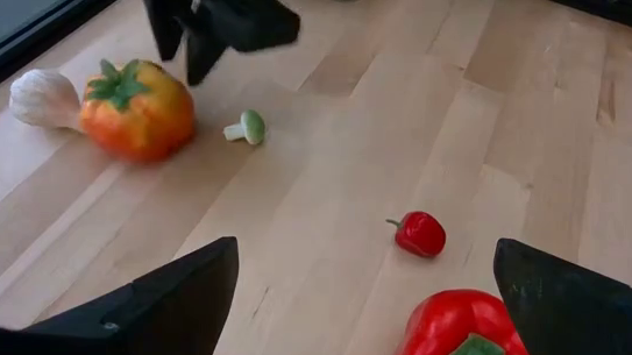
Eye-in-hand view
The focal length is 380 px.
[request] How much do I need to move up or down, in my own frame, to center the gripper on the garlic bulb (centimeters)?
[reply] Up 2.3 cm
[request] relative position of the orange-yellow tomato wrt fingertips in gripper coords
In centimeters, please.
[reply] Left 15.8 cm, up 0.3 cm, forward 19.0 cm
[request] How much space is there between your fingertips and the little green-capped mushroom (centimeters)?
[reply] ~23.0 cm
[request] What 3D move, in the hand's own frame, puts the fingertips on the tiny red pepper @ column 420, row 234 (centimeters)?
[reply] Right 5.4 cm, down 6.8 cm, forward 15.3 cm
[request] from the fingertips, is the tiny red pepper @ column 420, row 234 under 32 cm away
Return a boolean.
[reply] True
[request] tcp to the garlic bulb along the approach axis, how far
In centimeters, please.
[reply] ~20.1 cm
